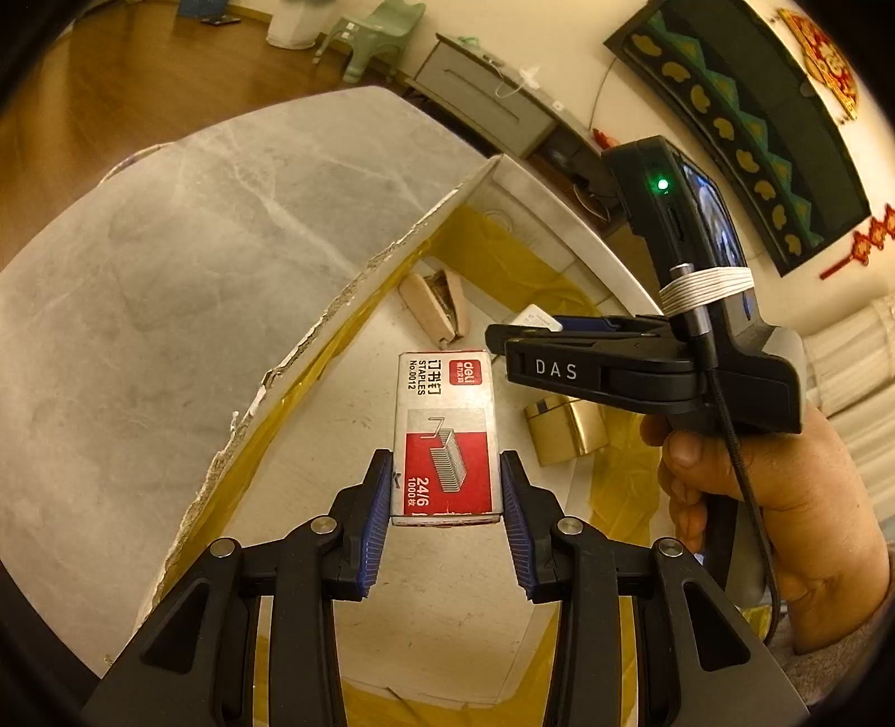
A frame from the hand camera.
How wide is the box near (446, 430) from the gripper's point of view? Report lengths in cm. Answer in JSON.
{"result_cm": 3.5}
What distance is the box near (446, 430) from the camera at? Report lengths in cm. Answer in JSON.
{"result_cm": 12.0}
